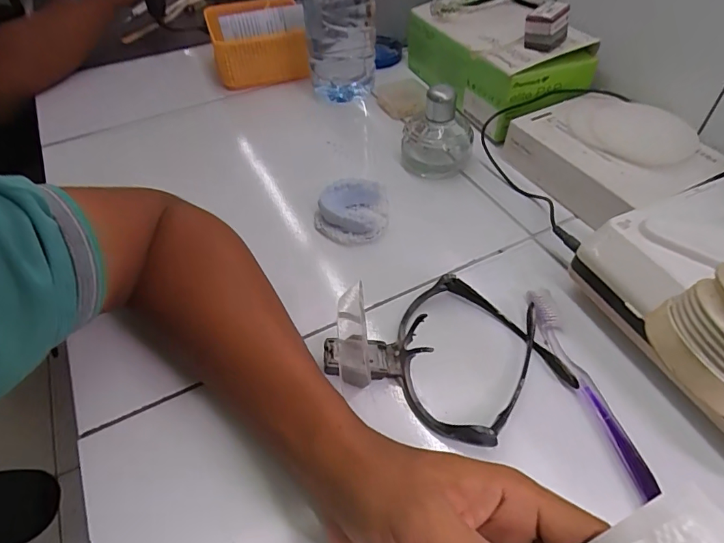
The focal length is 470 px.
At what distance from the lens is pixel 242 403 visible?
0.312 metres

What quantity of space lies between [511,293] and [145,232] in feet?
1.000

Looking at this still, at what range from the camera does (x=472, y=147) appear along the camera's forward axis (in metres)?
0.496

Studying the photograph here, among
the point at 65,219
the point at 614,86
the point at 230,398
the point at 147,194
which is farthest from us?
the point at 614,86

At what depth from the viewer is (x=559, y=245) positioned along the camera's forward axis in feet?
1.450

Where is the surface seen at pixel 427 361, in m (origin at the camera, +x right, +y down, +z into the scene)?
(0.052, 0.072, 0.371)

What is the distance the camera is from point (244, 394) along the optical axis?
1.033 ft

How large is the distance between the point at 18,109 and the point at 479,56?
60.4 cm

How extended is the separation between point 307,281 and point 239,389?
2.821 ft

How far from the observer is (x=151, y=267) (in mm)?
345

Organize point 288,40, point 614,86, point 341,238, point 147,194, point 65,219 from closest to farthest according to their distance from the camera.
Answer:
point 65,219, point 147,194, point 341,238, point 614,86, point 288,40

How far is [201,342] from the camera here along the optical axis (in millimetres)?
339

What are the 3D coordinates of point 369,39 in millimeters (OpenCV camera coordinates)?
(10, -284, 574)

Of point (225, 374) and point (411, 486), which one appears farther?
point (225, 374)

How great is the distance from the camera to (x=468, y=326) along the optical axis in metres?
0.386

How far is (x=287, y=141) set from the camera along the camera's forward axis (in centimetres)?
75.1

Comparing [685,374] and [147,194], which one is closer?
[685,374]

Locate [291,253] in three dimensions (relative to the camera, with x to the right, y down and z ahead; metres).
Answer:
(-0.167, -0.043, 1.110)

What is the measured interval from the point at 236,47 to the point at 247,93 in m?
0.058

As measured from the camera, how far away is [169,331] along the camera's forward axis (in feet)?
1.142

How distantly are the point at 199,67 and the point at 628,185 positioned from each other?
607mm

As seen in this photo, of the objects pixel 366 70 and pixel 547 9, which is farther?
pixel 366 70

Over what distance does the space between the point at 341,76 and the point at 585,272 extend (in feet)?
1.471
